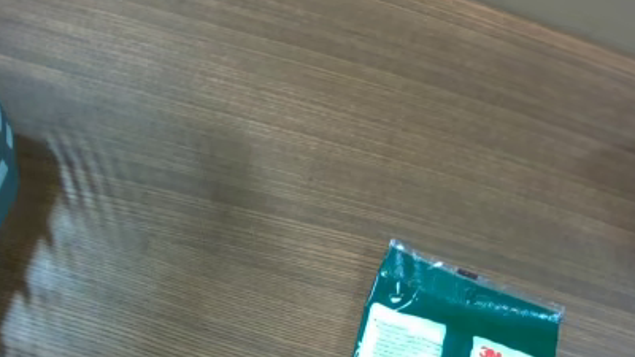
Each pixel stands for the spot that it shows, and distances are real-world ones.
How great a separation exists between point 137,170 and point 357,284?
0.566 feet

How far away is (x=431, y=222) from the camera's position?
1.249ft

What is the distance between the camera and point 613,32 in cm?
46.1

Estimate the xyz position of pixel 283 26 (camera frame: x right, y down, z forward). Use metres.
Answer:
(-0.028, -0.121, 0.422)

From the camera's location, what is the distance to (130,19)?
1.314ft

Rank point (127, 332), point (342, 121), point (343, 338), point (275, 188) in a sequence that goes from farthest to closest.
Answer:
point (342, 121)
point (275, 188)
point (343, 338)
point (127, 332)

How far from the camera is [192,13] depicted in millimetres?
412

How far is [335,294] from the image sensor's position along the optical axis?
34.8 centimetres

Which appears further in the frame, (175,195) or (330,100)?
(330,100)

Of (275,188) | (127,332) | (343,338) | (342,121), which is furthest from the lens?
(342,121)

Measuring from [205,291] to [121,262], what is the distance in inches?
2.29

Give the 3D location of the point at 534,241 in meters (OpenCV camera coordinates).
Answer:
(0.163, 0.048, 0.389)

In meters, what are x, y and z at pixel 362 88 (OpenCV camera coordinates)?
(0.035, -0.070, 0.413)

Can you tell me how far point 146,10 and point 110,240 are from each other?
0.607 feet

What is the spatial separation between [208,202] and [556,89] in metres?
0.305

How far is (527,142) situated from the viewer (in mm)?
422

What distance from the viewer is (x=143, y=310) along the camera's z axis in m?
0.322

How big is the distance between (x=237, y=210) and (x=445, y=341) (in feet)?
0.545

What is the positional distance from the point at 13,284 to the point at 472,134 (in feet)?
1.134

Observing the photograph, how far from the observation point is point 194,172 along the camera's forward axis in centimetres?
36.3

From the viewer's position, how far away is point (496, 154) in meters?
0.412

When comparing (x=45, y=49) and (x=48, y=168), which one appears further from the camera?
(x=45, y=49)

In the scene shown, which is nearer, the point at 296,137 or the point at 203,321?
the point at 203,321
